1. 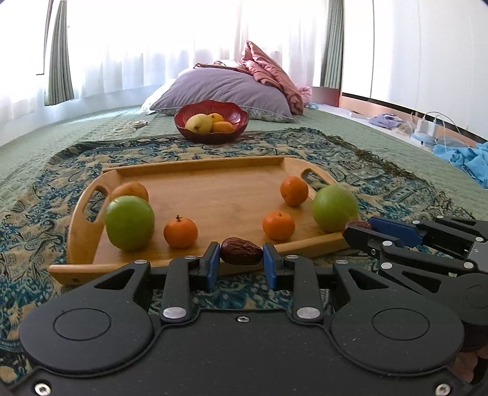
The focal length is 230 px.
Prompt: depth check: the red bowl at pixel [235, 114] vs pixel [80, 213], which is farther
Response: The red bowl at pixel [235, 114].

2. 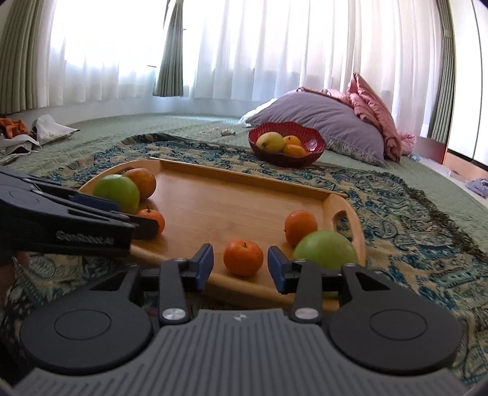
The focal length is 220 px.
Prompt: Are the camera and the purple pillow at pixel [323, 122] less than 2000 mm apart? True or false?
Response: True.

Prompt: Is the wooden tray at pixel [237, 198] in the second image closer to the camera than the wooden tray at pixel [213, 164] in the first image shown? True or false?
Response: True.

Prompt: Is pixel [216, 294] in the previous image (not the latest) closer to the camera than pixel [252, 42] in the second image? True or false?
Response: True.

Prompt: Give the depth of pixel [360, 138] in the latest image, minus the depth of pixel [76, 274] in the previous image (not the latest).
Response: 648 mm.

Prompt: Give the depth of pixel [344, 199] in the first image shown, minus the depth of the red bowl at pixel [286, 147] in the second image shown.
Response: -344 mm.

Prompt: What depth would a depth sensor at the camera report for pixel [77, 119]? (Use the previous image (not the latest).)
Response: 1167 mm.

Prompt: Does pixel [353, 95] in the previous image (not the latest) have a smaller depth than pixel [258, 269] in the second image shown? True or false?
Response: False.

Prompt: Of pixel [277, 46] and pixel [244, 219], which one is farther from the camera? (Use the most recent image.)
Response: Pixel [277, 46].

